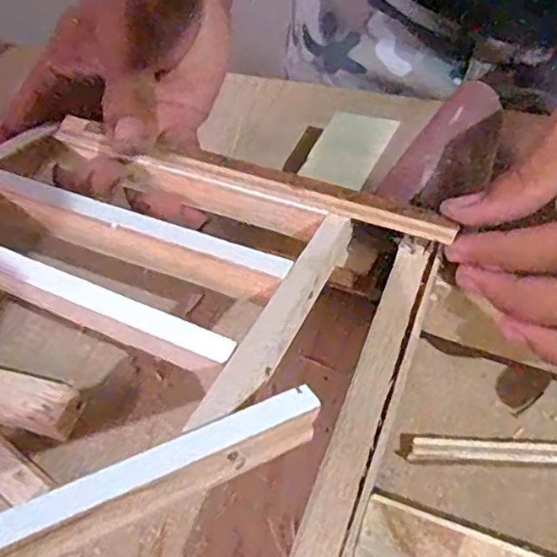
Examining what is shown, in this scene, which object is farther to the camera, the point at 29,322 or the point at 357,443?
the point at 29,322

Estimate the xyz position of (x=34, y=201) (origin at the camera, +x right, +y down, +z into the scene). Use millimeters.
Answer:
(-98, -31, 252)

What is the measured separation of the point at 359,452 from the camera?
20.6 centimetres

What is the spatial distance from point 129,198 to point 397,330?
5.41 inches

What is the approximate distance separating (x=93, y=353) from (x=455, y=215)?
0.18m

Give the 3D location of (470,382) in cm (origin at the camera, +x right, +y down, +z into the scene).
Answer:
(9.1, 4.9, 28.9)

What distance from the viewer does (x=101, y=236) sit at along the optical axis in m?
0.24

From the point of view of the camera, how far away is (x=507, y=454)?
26.0 cm

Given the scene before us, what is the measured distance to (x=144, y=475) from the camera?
15.9cm

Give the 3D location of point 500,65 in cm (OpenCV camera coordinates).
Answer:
(16.8, -16.1, 45.5)

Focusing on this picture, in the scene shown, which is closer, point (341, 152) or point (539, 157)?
point (539, 157)

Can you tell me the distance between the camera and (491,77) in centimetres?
46.4

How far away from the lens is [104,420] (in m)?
0.28

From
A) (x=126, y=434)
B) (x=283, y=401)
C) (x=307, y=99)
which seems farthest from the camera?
(x=307, y=99)

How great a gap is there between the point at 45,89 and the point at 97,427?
0.518ft

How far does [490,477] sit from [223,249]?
0.15 m

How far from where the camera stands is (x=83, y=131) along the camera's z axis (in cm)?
28.0

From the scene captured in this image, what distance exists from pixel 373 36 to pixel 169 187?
0.929ft

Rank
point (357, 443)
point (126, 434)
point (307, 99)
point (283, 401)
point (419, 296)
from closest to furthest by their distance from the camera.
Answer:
point (283, 401)
point (357, 443)
point (419, 296)
point (126, 434)
point (307, 99)

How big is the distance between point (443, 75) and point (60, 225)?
347 mm

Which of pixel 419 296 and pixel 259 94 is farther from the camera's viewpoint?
pixel 259 94

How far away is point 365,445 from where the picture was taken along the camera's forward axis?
20.8cm

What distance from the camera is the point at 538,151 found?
0.747ft
